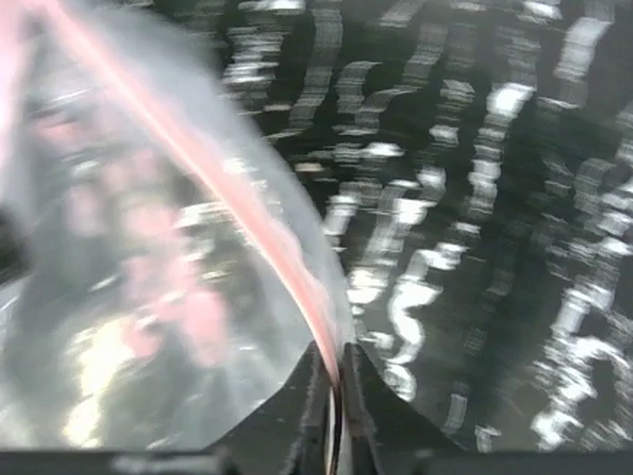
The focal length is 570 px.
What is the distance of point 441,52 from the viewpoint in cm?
42.2

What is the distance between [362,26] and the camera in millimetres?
423

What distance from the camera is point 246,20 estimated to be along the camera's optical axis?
1.393ft

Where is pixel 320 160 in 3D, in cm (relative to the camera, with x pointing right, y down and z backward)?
(0.4, -5.6, -42.2)

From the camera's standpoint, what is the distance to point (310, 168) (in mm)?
422

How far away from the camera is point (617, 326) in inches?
16.37

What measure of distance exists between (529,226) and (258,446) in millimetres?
378

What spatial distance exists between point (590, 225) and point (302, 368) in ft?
1.19

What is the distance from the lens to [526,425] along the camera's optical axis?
1.365 ft

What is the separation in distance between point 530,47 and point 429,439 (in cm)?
40.2

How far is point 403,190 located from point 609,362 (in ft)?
0.67

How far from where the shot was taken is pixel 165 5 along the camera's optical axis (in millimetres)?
426

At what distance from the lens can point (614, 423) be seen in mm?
415

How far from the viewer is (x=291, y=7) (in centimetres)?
42.4

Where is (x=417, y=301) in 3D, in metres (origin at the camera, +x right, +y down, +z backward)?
(0.076, 0.048, -0.419)

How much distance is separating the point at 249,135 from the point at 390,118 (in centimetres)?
10.3

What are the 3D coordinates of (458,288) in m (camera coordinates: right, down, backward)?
(0.106, 0.039, -0.419)

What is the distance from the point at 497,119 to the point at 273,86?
0.17 m
